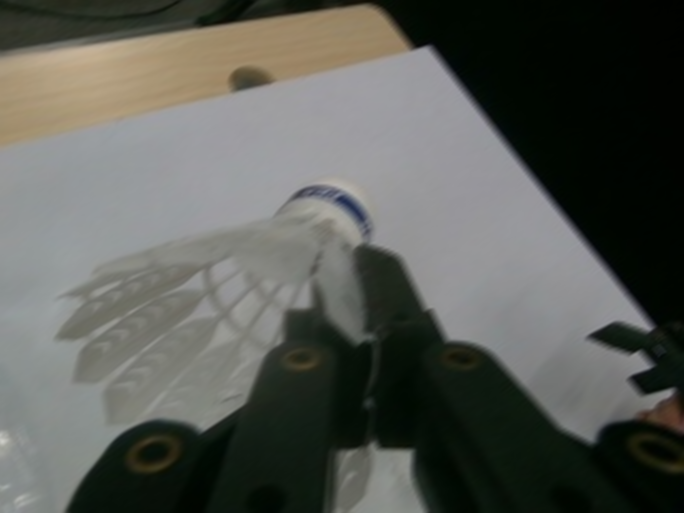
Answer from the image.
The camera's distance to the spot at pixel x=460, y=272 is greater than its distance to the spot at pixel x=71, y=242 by 14.2 cm.
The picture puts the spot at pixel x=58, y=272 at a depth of 30.1 cm.
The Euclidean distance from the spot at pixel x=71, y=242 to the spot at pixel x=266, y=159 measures 17.7 cm.
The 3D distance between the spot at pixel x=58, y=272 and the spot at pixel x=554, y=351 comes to 43.6 cm.
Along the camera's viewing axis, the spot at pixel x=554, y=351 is 46.1 cm out.
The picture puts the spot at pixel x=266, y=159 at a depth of 41.4 cm.
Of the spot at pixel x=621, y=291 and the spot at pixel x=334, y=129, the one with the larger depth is the spot at pixel x=621, y=291.
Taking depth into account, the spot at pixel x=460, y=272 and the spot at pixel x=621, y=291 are 21.6 cm apart.
